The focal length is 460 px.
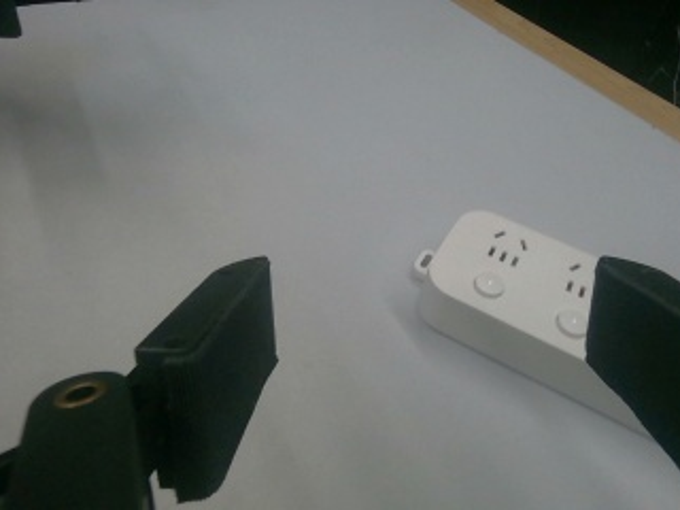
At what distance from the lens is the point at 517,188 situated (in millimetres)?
314

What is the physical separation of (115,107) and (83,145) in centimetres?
4.8

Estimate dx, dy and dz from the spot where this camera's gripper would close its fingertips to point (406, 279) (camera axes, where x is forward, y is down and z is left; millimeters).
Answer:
(146, 7, -19)

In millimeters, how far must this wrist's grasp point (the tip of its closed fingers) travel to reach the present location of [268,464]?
122

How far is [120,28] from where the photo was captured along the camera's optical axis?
1.435 ft

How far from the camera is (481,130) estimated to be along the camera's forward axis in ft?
1.178

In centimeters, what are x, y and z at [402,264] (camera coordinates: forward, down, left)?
(26.4, 0.5, -3.7)

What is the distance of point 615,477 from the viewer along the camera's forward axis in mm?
189

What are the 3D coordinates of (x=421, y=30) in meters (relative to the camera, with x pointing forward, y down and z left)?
(0.479, -0.236, -0.087)

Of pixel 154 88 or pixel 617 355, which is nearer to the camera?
pixel 617 355

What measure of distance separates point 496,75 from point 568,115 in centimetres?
8.1

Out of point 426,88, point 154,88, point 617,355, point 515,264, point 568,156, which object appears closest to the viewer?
point 617,355

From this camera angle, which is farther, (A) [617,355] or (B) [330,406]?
(B) [330,406]

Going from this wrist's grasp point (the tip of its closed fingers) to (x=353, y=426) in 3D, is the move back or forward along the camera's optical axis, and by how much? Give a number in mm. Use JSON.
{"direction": "forward", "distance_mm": 91}

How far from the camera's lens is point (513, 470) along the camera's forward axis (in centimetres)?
19.0

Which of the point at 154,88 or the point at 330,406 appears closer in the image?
the point at 330,406

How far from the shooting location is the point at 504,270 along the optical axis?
22.2 centimetres

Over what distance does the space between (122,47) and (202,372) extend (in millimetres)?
432

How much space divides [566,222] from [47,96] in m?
0.382

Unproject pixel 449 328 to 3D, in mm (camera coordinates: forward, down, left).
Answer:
(226, 36, -55)

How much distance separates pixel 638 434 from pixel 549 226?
135 millimetres

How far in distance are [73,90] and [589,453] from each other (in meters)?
0.414

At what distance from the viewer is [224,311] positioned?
77 millimetres

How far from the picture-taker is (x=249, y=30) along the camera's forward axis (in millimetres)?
455

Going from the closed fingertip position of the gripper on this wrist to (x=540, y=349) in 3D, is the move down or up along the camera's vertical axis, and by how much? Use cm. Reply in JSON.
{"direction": "down", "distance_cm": 3.6}

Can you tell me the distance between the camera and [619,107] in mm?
395

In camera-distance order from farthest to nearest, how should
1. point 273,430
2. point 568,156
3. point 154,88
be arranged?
point 154,88, point 568,156, point 273,430
